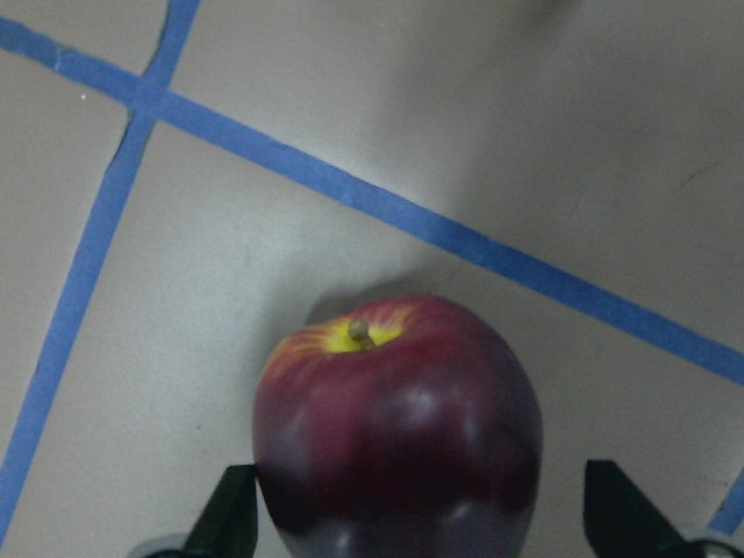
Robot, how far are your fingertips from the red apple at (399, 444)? 3.9cm.
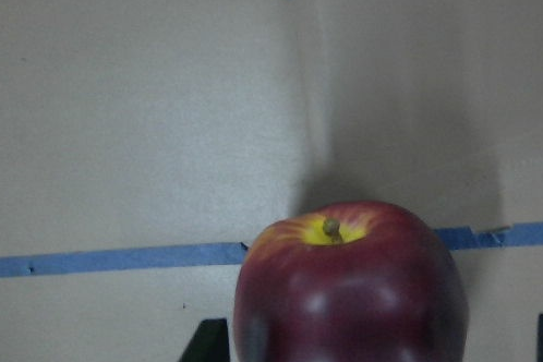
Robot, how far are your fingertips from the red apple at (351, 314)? 2.2cm.
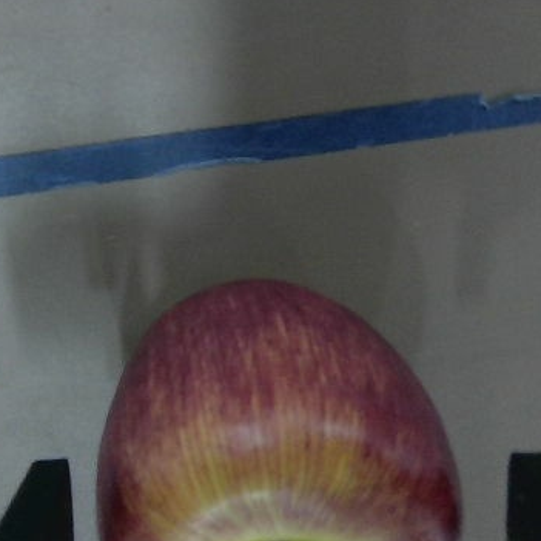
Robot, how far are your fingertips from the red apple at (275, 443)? 3.6cm.
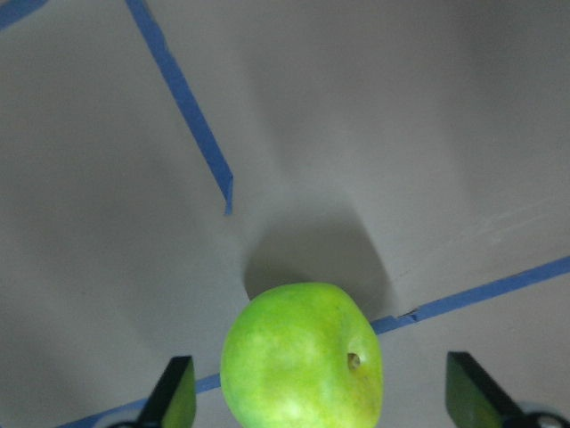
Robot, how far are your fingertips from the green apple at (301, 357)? 3.2cm.
